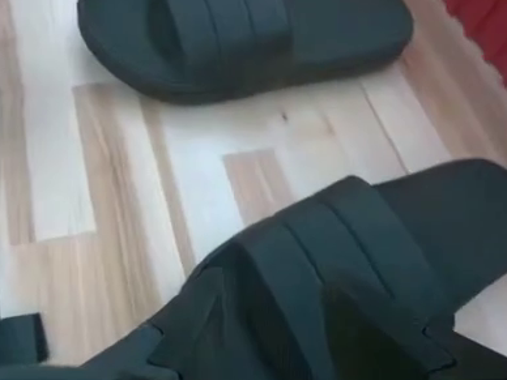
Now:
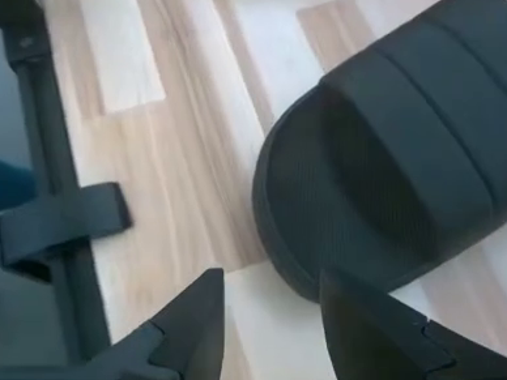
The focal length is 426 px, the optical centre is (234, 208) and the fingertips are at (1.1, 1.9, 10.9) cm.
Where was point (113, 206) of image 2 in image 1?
[30, 339]
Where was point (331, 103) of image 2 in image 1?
[241, 262]
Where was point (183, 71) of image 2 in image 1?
[115, 204]
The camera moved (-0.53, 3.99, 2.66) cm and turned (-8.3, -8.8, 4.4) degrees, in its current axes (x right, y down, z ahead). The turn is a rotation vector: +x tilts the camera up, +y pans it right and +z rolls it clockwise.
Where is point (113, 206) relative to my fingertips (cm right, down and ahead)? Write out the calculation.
Match in image 1: (30, 339)
Lens distortion: small
Without the rotation = (30, 339) rotated by (8.3, 8.8, -4.4) degrees = (118, 280)
Parallax in y = 280 − 206 = 74 px
Pixels from centre = 280 − 208 = 72 px
Depth = (focal length × move down − pixels from centre × move ahead) ÷ parallax = (426 × 3.99 − 72 × 2.66) ÷ 74 = (1699.74 − 191.52) ÷ 74 = 1508.22 ÷ 74 = 20.4 cm
Right of the camera = (x − centre x) × depth ÷ focal length = (113 − 234) × 20.4 ÷ 426 = -5.8 cm
Down from the camera = (y − centre y) × depth ÷ focal length = (206 − 208) × 20.4 ÷ 426 = -0.1 cm
Offset = (right, down, depth) − fingertips = (-5.8, -0.1, 20.4) − (1.1, 1.9, 10.9) = (-6.9, -2.0, 9.5) cm
Is that point where the fingertips would close? no
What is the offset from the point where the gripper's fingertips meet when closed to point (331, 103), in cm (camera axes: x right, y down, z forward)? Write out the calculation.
Match in image 1: (241, 262)
Lens distortion: small
Without the rotation = (241, 262) rotated by (8.3, 8.8, -4.4) degrees = (309, 197)
Parallax in y = 197 − 103 = 94 px
Pixels from centre = 197 − 208 = -11 px
Depth = (focal length × move down − pixels from centre × move ahead) ÷ parallax = (426 × 3.99 − (-11) × 2.66) ÷ 94 = (1699.74 − (-29.26)) ÷ 94 = 1729 ÷ 94 = 18.4 cm
Right of the camera = (x − centre x) × depth ÷ focal length = (331 − 234) × 18.4 ÷ 426 = 4.2 cm
Down from the camera = (y − centre y) × depth ÷ focal length = (103 − 208) × 18.4 ÷ 426 = -4.5 cm
Offset = (right, down, depth) − fingertips = (4.2, -4.5, 18.4) − (1.1, 1.9, 10.9) = (3.1, -6.4, 7.5) cm
Is that point where the fingertips would close? no
